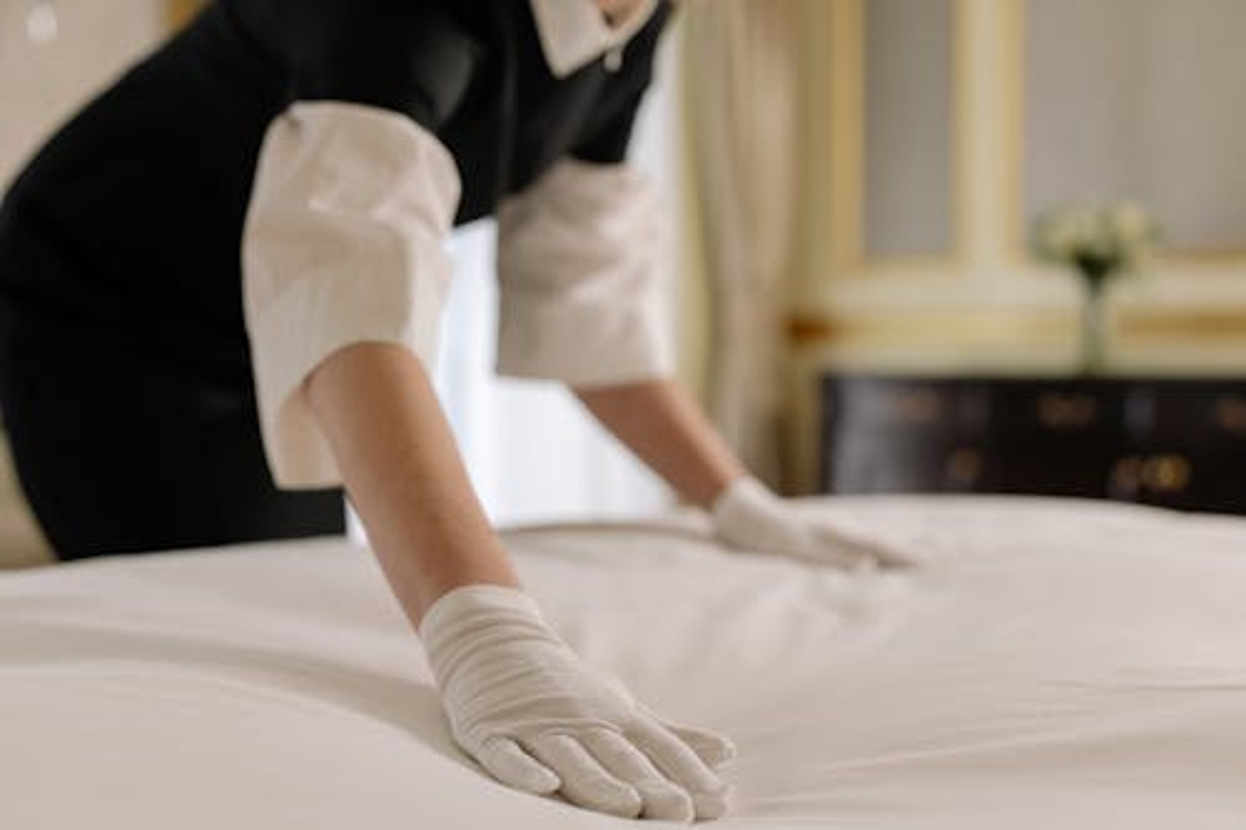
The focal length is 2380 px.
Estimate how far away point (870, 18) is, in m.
5.194
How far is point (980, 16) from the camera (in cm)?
493.1
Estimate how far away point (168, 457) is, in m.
1.953
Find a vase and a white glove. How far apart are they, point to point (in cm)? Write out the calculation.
Vase: at (1095, 330), depth ~ 452.1 cm
White glove: at (561, 716), depth ~ 128.2 cm
Difference across the image ~ 98.5 cm
Depth difference = 452.1 - 128.2 = 323.9 cm
Straight-line distance = sqrt(difference across the image**2 + depth difference**2) = sqrt(98.5**2 + 323.9**2) = 338.5 cm
